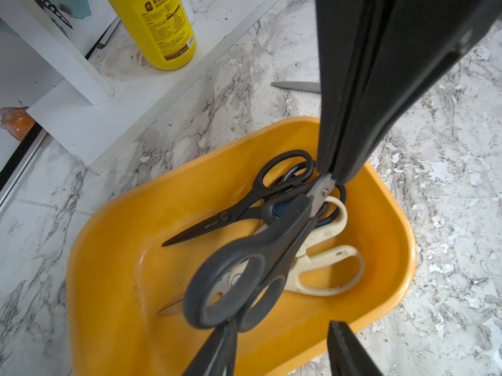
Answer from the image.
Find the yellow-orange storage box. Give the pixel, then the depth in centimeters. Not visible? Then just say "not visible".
column 107, row 277, 19 cm
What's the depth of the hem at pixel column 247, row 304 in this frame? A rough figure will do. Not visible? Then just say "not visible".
not visible
